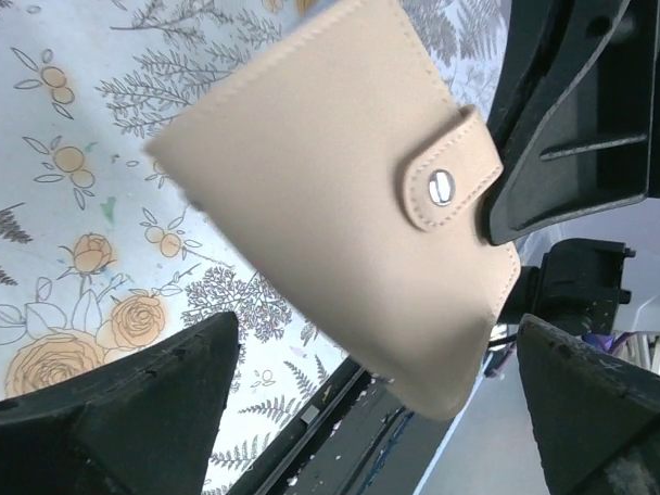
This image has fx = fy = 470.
Pick one: which is farther from the gripper's fingertips, the floral cloth seen at <75, 265> or the wallet?
1. the wallet
2. the floral cloth
2
The small metal snap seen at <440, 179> stays put; if you carried the floral cloth seen at <75, 265> there, would you move it right or left across the image?
1. left
2. right
2
To get to the small metal snap, does the floral cloth seen at <75, 265> need to travel up or down in the frame?
1. down
2. up
2
Would a robot that picked up the small metal snap and carried it to the floral cloth seen at <75, 265> need to move it farther from the camera or closer to the camera?
1. farther
2. closer
1
